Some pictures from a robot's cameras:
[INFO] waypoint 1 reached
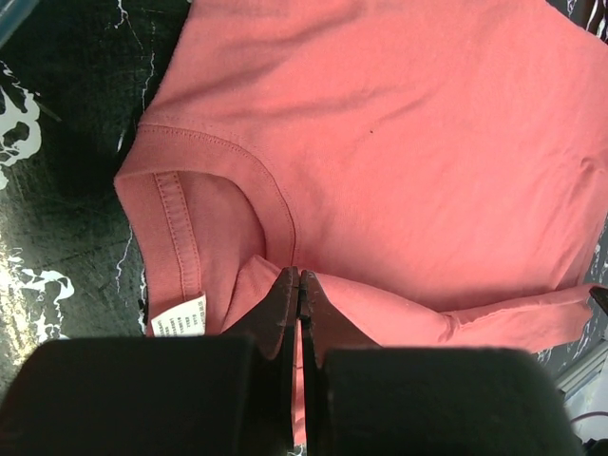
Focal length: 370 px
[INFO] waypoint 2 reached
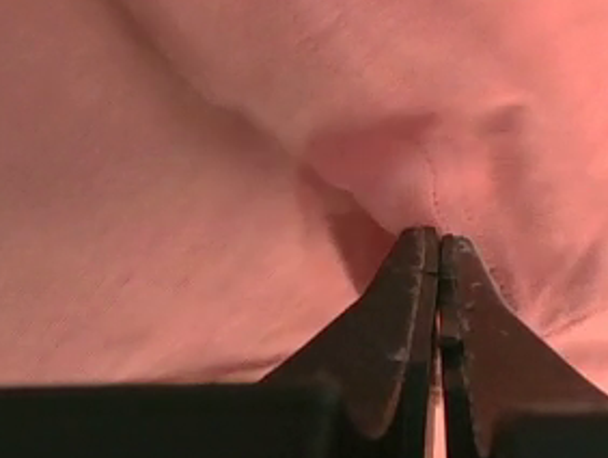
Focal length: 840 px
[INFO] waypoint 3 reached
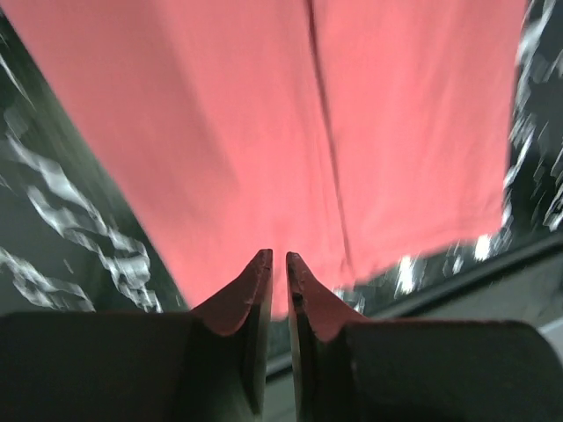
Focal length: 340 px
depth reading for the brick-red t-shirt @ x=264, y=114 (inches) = 7
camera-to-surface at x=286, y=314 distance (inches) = 11
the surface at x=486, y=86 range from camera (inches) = 9
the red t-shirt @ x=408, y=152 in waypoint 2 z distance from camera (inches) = 7
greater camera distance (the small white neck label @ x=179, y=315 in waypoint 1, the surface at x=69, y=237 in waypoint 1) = small white neck label @ x=179, y=315 in waypoint 1
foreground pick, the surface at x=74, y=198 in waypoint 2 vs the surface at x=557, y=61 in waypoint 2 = surface at x=74, y=198 in waypoint 2
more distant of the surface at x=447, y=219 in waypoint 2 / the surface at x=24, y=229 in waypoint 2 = surface at x=447, y=219 in waypoint 2
